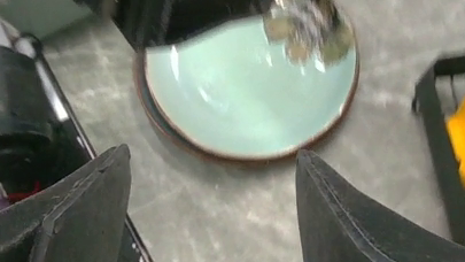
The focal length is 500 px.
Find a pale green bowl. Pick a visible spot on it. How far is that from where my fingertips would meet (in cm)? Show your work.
Where the fingertips would meet: pixel (210, 159), depth ≈ 14.9 cm
Pale green bowl: pixel (249, 103), depth ≈ 46.5 cm
Ahead = object depth - fingertip depth = 46.5 - 14.9 = 31.6 cm
Right of the fingertips ≈ 2.5 cm
Down from the fingertips ≈ -1.2 cm
Distance = √(ahead² + right² + down²) = √(31.6² + 2.5² + (-1.2)²) = 31.7 cm
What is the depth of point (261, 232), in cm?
44.0
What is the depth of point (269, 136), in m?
0.443
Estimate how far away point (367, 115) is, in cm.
47.6
